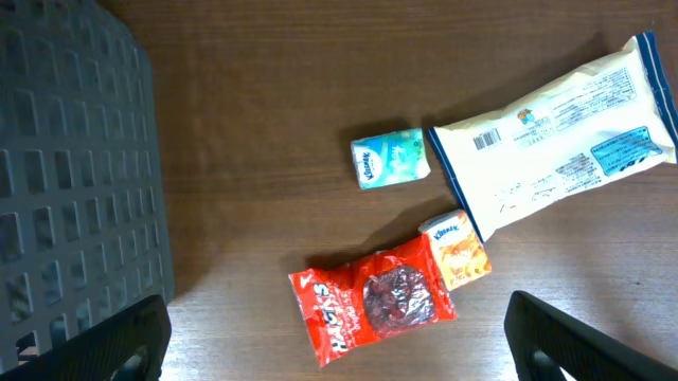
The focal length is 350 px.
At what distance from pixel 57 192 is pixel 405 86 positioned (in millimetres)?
321

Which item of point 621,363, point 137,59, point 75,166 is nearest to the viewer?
point 621,363

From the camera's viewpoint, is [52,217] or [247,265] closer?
[52,217]

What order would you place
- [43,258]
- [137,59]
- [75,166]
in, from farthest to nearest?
[137,59], [75,166], [43,258]

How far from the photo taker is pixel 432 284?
0.368 meters

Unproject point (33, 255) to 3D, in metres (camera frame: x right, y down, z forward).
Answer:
(-0.183, 0.039, 0.203)

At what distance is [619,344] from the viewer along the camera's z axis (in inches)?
2.57

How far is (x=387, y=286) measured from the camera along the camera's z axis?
36.7 cm

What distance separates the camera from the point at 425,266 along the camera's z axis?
14.40 inches

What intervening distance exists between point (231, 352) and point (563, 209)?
42.6 cm

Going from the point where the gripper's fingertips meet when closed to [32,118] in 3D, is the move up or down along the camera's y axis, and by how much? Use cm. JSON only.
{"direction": "up", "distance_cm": 7.9}

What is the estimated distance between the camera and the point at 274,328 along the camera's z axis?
1.359 feet

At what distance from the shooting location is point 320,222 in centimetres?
39.8

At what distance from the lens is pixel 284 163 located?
0.392 metres

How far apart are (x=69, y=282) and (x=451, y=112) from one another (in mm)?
371

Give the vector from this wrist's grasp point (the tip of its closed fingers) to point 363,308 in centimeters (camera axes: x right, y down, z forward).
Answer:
(2.6, 9.2, 27.1)

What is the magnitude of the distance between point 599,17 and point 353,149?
0.976 ft

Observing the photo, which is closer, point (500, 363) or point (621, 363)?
point (621, 363)

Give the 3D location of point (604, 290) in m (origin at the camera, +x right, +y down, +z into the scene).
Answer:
(0.306, 0.115, 0.394)

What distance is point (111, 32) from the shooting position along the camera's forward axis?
0.996 feet

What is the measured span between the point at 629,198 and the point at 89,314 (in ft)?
1.740

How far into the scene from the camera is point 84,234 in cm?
24.8

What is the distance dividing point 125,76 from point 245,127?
0.122m

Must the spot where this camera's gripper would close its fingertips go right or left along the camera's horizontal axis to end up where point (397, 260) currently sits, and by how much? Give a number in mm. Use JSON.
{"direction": "right", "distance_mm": 62}

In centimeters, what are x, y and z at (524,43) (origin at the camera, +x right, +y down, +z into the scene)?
(19.9, -15.9, 36.7)

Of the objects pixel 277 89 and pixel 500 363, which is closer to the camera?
pixel 277 89

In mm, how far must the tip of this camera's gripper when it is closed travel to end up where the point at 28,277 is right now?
208
